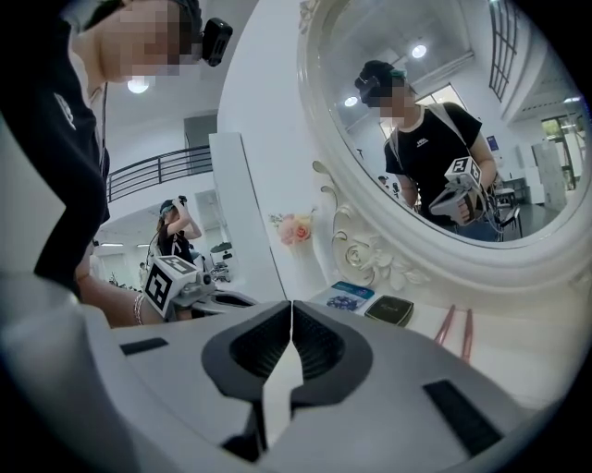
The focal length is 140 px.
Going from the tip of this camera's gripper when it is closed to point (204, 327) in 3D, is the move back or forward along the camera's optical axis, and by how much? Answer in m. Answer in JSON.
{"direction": "back", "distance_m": 0.053}

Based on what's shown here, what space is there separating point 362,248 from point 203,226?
3426 millimetres

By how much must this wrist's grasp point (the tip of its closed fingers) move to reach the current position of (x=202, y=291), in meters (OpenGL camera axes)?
(-0.140, -0.039, -0.081)

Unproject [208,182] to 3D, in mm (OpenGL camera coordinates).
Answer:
(-1994, 1156, -2807)

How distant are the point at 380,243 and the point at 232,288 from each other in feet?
3.25

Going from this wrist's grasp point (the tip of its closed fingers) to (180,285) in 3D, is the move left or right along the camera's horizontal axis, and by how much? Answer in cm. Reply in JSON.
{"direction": "left", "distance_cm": 15.3}

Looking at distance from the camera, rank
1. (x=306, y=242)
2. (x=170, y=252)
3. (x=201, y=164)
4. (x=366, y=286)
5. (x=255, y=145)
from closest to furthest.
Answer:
(x=366, y=286)
(x=306, y=242)
(x=255, y=145)
(x=170, y=252)
(x=201, y=164)

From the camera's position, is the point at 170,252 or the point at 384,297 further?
the point at 170,252

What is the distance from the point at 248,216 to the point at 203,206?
8.716 ft

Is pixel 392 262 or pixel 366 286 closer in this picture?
pixel 392 262

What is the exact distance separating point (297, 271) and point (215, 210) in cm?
328.6

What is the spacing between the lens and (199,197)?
2818 mm

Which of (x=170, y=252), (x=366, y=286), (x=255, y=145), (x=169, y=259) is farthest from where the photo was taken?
(x=170, y=252)

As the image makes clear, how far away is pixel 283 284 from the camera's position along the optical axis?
1.05 m

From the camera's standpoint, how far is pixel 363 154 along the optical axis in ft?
0.81

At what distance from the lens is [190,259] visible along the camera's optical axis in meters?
1.07

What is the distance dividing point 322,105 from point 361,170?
0.17 metres

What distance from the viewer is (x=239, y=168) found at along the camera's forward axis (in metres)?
0.95

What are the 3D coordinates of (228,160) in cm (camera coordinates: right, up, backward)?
(-50.5, 54.1, -91.7)

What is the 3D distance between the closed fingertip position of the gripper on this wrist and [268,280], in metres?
0.98

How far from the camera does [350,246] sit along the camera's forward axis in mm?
284

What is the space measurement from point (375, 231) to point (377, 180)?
0.307ft

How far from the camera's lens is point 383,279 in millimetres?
245

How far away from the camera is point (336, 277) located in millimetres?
373

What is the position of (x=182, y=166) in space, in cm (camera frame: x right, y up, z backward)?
(-276.2, 161.9, -268.9)

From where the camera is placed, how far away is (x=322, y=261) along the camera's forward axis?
0.42 meters

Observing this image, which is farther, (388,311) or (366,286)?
(366,286)
